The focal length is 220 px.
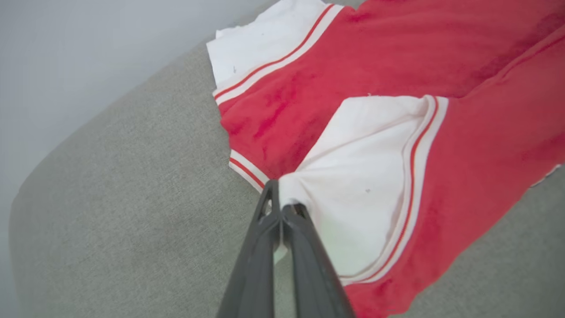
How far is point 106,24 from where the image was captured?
1.002ft

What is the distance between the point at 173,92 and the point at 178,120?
0.146 ft

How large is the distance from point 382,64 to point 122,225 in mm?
308

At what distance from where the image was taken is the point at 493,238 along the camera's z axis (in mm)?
160

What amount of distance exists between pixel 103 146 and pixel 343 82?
28.8cm

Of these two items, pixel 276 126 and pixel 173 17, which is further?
pixel 173 17

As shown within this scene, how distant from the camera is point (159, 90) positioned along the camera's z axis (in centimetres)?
26.5

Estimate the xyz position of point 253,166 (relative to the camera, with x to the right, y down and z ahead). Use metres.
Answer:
(-0.027, -0.002, 0.193)

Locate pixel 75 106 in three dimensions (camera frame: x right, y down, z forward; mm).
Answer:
(-373, -113, 369)

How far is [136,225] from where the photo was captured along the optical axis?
0.213 meters

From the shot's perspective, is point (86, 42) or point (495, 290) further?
point (86, 42)

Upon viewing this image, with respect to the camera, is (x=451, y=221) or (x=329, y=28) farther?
(x=329, y=28)

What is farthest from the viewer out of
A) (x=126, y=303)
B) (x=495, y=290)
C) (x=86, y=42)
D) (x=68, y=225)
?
(x=86, y=42)

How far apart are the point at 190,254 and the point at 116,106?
230 millimetres

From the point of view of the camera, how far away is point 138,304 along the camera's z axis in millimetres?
192

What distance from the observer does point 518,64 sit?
0.171m

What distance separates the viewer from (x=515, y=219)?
160mm

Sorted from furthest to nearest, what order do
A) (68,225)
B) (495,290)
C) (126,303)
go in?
(68,225) → (126,303) → (495,290)

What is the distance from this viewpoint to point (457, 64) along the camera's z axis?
0.191 meters

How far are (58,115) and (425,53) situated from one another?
0.562 metres

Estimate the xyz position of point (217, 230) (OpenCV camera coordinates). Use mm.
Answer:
(-59, 56, 194)

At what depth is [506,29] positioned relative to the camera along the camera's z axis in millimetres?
190

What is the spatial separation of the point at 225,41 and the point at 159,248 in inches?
9.10
